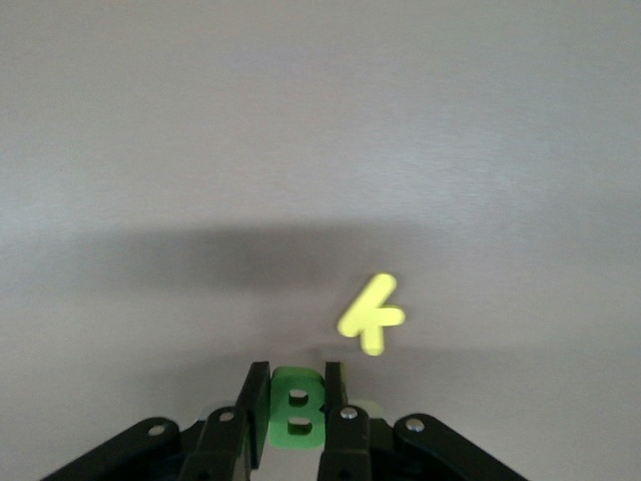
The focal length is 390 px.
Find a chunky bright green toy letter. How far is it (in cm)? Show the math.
Location: (285, 431)
Edges: (296, 368), (296, 448)
Apparent span = 448 - 368 = 80 px
Real span ~ 3.0 cm
Distance = focal length * real span / apparent span = 390 * 3.0 / 80 = 14.6 cm
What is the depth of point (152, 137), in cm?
18.0
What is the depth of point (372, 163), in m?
0.175
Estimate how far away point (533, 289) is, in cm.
17.4
